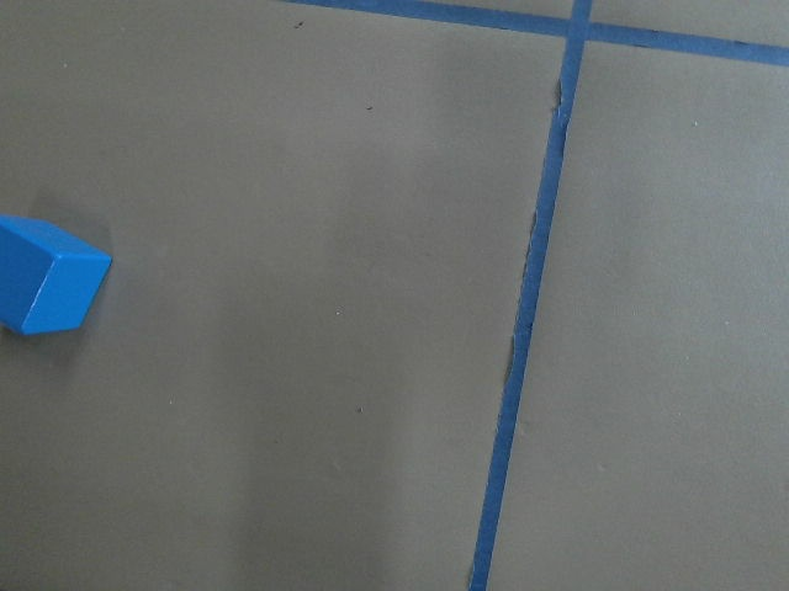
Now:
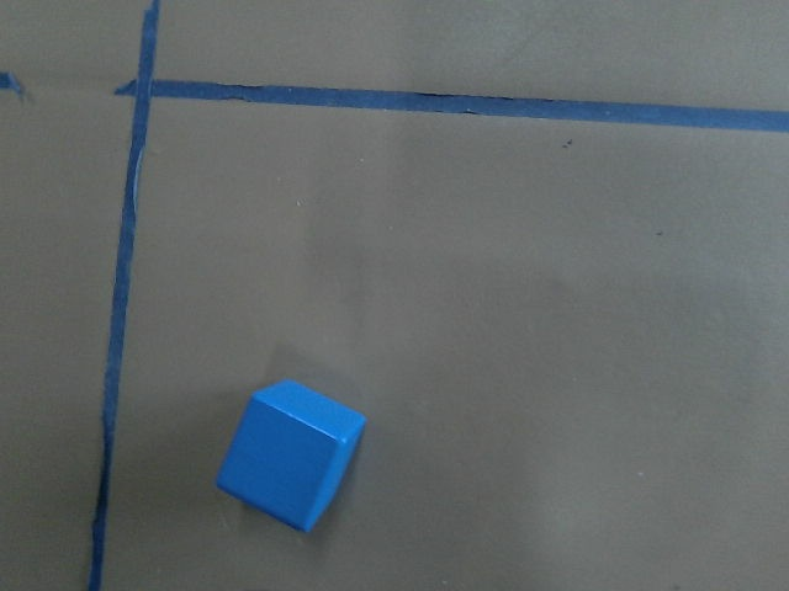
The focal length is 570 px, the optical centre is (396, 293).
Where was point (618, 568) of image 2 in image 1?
[315, 393]
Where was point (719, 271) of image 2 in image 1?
[414, 143]
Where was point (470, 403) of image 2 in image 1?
[203, 248]
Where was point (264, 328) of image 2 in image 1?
[29, 174]
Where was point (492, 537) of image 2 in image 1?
[214, 365]
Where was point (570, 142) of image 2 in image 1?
[300, 23]
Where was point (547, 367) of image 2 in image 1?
[269, 219]
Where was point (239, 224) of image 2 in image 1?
[13, 80]
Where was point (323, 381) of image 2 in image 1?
[78, 224]
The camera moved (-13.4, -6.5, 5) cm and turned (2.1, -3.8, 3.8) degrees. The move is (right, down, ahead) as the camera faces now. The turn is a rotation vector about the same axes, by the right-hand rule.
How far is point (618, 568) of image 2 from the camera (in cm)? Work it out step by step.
In image 1: (315, 393)
Lens distortion: small
Corrected for the turn = (315, 393) rotated by (-2.1, 3.8, -3.8) degrees = (360, 418)
Disparity in x = 360 - 618 = -258 px
Pixels from centre = 360 - 396 = -36 px
Depth = (focal length × move right - pixels from centre × move ahead) / disparity = (570 × (-13.4) - (-36) × 5) / (-258) = (-7638 - (-180)) / (-258) = -7458 / (-258) = 28.9 cm
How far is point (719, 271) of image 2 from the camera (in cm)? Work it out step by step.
In image 1: (414, 143)
Lens distortion: small
Corrected for the turn = (414, 143) rotated by (-2.1, 3.8, -3.8) degrees = (442, 163)
Disparity in x = 442 - 719 = -277 px
Pixels from centre = 442 - 396 = 46 px
Depth = (focal length × move right - pixels from centre × move ahead) / disparity = (570 × (-13.4) - 46 × 5) / (-277) = (-7638 - 230) / (-277) = -7868 / (-277) = 28.4 cm
